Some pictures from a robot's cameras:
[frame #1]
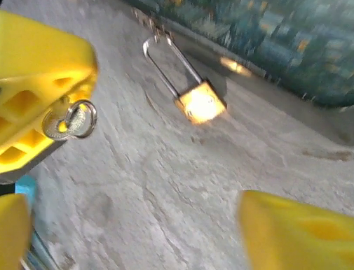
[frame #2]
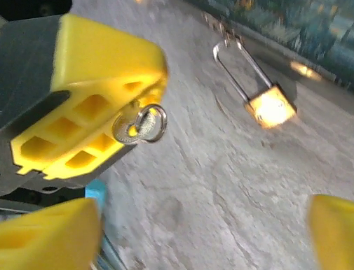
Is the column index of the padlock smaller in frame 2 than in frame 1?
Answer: No
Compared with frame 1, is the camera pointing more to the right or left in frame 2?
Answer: Left
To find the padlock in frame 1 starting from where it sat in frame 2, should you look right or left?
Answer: Left
